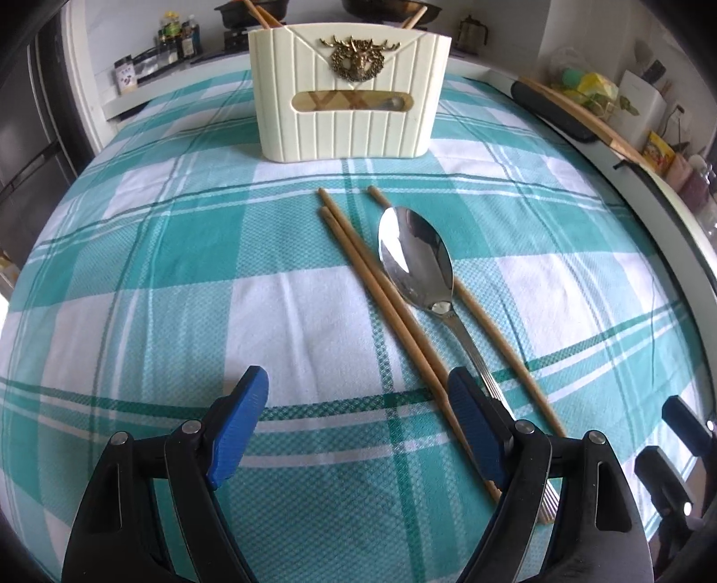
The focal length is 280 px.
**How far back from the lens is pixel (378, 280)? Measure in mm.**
153mm

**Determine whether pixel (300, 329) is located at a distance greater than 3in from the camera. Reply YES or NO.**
YES

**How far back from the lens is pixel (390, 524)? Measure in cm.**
8.8cm

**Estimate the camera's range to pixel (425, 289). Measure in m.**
0.146m

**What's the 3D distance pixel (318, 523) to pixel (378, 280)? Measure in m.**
0.127m

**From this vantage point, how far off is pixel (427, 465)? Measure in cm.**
10.4cm

